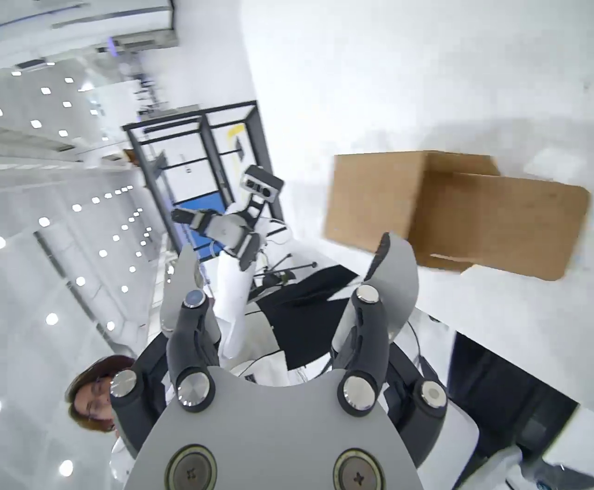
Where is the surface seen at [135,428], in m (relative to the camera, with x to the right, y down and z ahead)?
(-0.043, 0.054, 0.062)

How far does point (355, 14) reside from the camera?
25.4 centimetres

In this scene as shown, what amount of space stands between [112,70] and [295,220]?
4.716m

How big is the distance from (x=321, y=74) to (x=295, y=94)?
3.78 inches

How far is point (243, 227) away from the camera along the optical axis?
35.8 cm

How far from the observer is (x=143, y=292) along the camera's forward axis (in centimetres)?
466.7

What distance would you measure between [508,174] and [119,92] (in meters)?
5.215

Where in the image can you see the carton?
(418, 209)

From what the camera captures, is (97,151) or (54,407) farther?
(97,151)

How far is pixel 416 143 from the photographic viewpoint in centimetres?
25.6

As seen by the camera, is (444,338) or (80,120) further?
(80,120)

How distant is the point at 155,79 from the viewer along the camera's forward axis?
11.946ft

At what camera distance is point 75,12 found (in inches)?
89.73

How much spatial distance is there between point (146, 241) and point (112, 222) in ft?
2.537

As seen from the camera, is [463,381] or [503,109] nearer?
[503,109]

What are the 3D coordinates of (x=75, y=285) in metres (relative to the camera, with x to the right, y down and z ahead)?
(-3.276, 0.696, 3.406)

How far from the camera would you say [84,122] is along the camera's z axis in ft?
12.957

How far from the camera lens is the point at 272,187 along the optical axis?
0.362 meters
